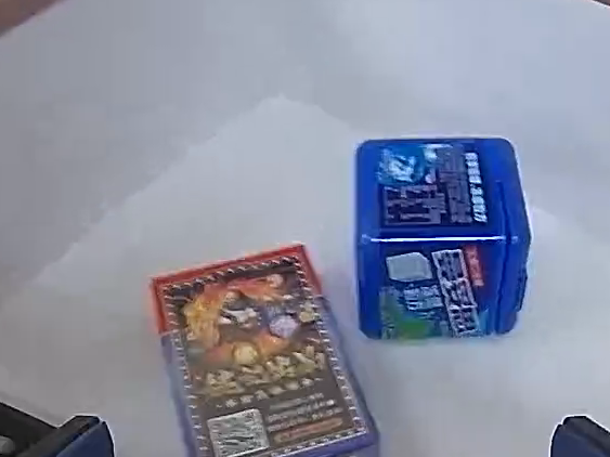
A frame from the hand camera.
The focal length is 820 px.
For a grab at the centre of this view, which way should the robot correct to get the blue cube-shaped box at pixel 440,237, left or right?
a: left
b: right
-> b
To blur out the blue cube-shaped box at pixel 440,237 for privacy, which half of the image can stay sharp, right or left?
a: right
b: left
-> b
